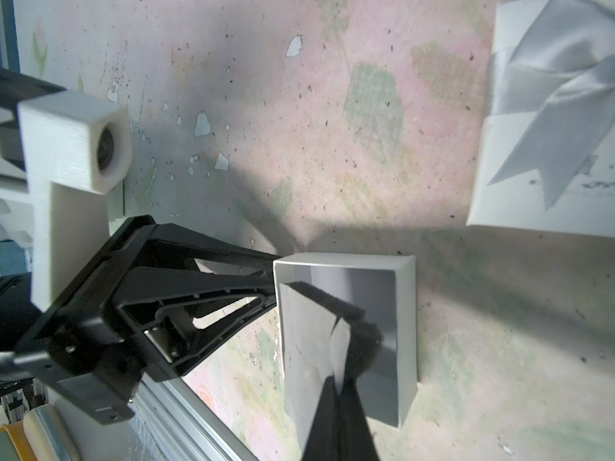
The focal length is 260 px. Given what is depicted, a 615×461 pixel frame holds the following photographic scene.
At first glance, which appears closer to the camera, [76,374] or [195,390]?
[76,374]

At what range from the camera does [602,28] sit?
0.073 metres

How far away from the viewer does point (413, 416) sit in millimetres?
141

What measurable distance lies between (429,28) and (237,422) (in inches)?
12.09

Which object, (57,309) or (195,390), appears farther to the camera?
(195,390)

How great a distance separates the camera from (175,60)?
9.11 inches

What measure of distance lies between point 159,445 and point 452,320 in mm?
406

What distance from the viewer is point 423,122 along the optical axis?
0.405 ft

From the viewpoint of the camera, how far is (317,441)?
2.53 inches

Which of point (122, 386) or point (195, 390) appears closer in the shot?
point (122, 386)

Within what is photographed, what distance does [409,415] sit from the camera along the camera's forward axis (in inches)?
5.60

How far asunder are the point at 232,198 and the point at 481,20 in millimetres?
178

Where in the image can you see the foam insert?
(307,340)

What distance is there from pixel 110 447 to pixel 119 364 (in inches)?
19.31

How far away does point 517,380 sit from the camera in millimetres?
110

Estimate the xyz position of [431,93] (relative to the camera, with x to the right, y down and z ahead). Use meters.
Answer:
(0.059, -0.061, 0.120)

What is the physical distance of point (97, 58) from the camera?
31.1 cm

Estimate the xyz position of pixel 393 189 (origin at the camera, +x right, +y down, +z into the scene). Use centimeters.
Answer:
(4.7, -2.0, 13.5)
